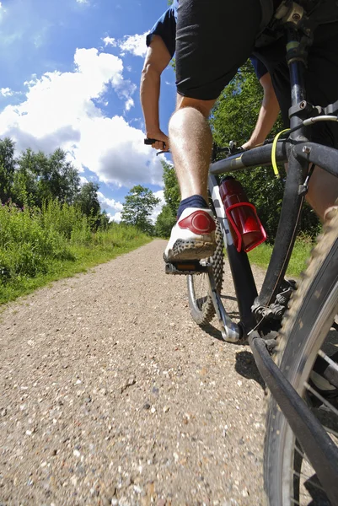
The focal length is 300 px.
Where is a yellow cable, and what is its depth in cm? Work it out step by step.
Position in the image: (274, 152)
Endpoints: (276, 176), (280, 131)
Span in pixels = √((280 − 276)² + (176 − 131)²) = 45 px
Actual span ≈ 9.7 cm
Distance = focal length × actual span ÷ span in pixels = 300 × 9.7 ÷ 45 = 64.7 cm
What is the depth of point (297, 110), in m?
0.61
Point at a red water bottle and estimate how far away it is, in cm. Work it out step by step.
Position in the image: (241, 215)
Endpoints: (225, 176), (253, 248)
Span in pixels = √((253 − 225)² + (248 − 176)²) = 77 px
Actual span ≈ 19.2 cm
Distance = focal length × actual span ÷ span in pixels = 300 × 19.2 ÷ 77 = 74.8 cm
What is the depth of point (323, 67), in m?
0.74
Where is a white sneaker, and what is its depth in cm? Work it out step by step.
Position in the image: (191, 236)
Endpoints: (170, 262), (210, 210)
Span in pixels = √((210 − 170)² + (262 − 210)²) = 66 px
Actual span ≈ 13.6 cm
Distance = focal length × actual span ÷ span in pixels = 300 × 13.6 ÷ 66 = 61.8 cm
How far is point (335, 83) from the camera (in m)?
0.75
